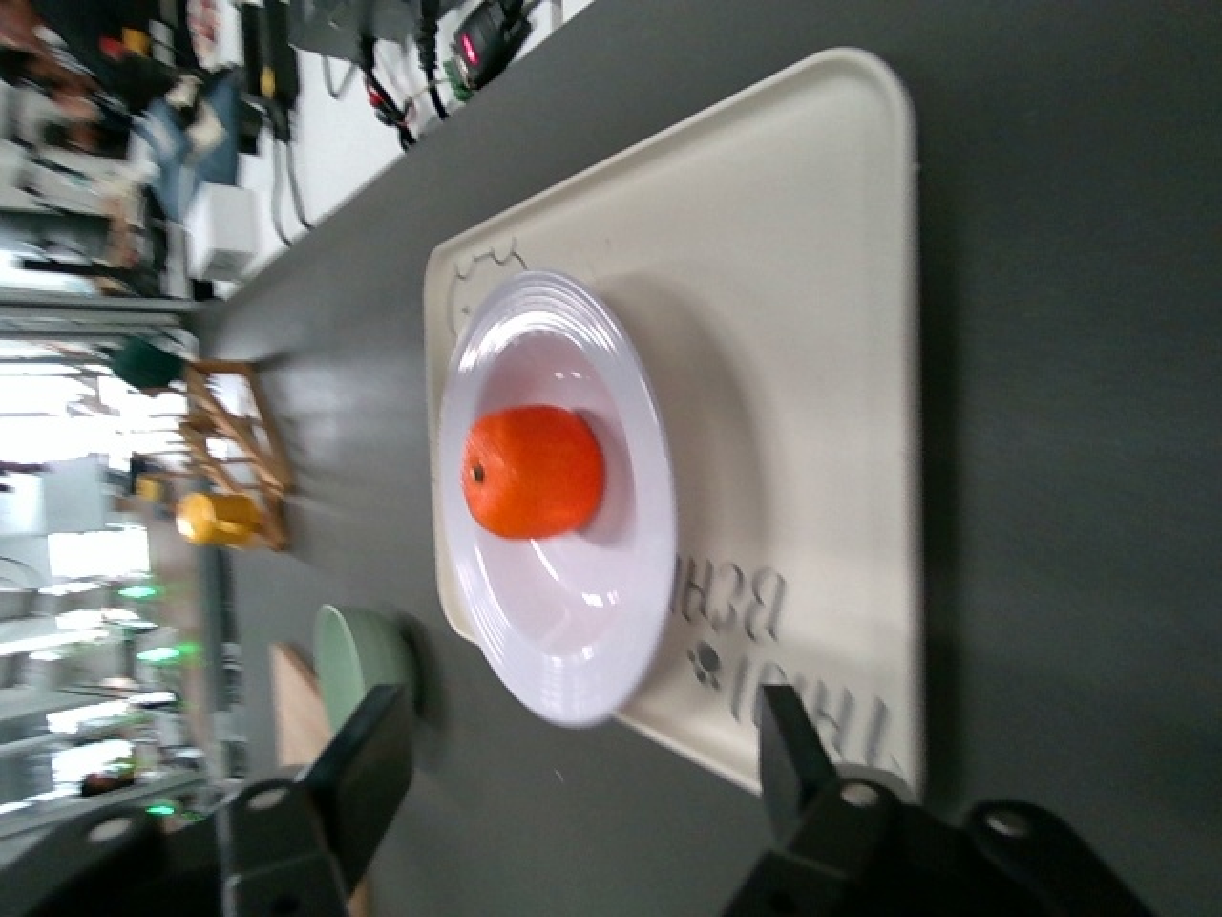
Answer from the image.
Does the width of the orange at [531, 457] fall short of 20 centimeters? -> Yes.
On screen, must the orange at [531, 457] move down or up to reach the plate at [569, 606]? -> Down.
